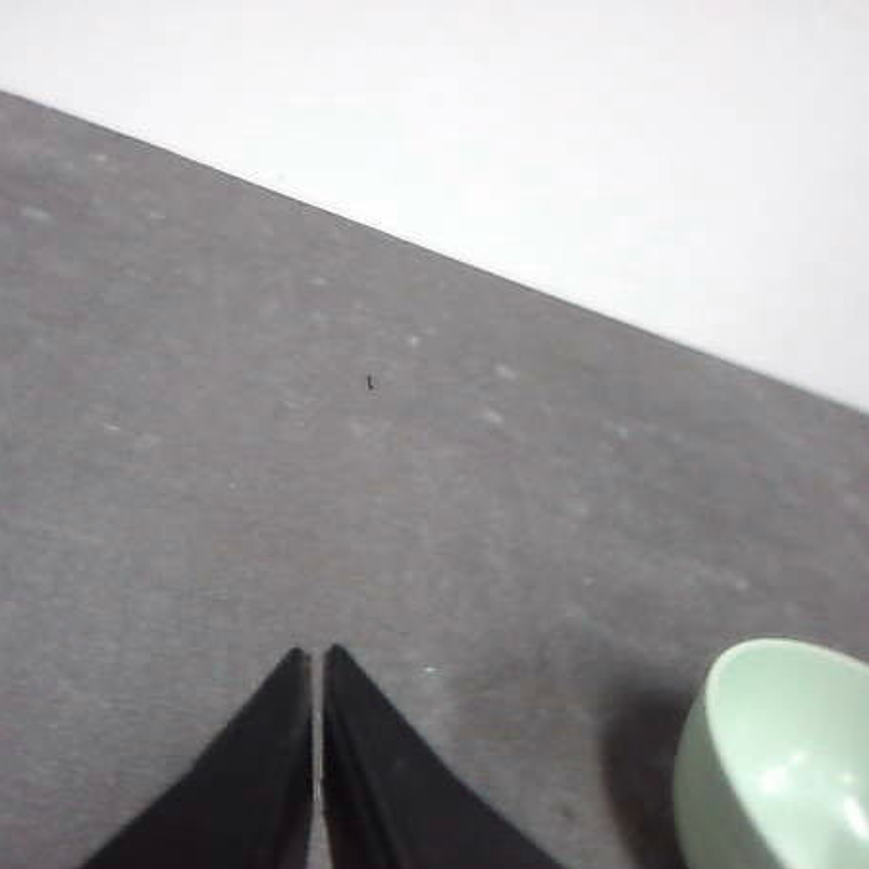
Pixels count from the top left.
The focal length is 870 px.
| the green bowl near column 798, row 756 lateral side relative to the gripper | right |
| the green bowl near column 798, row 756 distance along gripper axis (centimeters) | 14.4 |
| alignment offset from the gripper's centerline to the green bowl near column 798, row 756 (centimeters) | 16.4 right / 13.0 down |
